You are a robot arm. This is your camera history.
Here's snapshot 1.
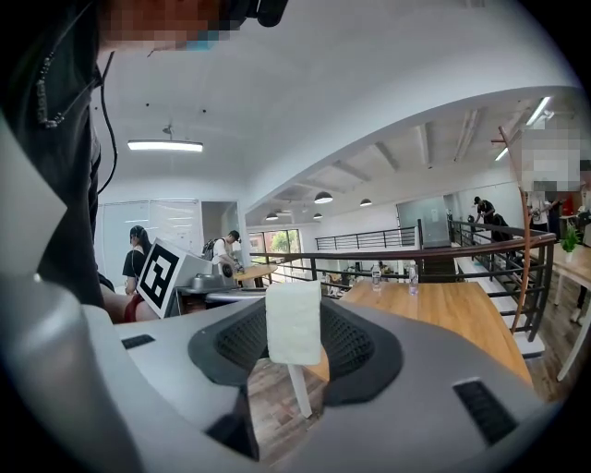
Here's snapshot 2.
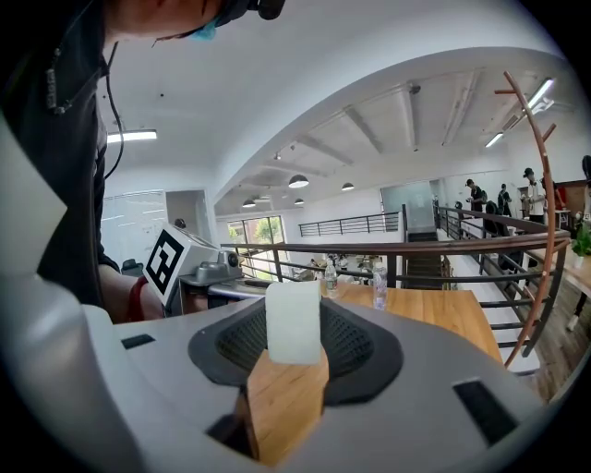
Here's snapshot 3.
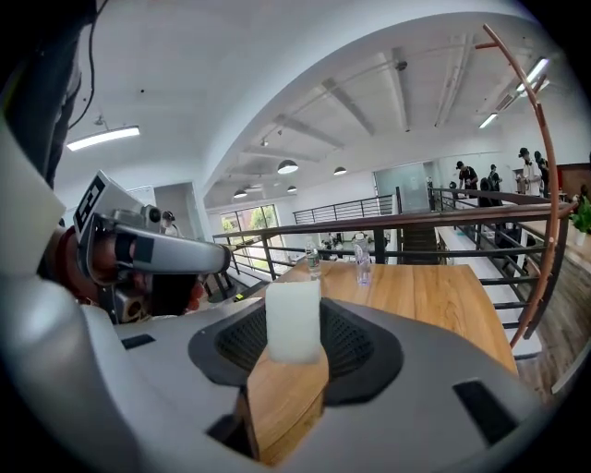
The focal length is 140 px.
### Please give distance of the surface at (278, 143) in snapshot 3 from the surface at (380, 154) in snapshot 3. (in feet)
~12.3 feet.

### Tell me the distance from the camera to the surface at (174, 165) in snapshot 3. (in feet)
~6.8 feet.

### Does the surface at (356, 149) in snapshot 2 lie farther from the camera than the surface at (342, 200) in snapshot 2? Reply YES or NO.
NO.

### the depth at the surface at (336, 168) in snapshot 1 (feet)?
~13.2 feet.

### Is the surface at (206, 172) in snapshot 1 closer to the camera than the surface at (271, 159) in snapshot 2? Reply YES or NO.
YES.

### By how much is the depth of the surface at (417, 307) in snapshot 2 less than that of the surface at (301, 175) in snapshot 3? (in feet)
19.8 feet.

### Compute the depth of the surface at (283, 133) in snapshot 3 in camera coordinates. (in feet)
~10.6 feet.

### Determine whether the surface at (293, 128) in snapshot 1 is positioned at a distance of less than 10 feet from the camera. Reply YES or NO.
YES.

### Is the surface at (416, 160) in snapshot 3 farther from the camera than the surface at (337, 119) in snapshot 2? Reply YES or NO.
YES.

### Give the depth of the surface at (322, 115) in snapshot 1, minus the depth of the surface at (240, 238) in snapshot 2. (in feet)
-14.9 feet.

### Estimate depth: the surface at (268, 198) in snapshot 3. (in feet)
~19.0 feet.

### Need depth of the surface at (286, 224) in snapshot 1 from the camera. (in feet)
~20.7 feet.

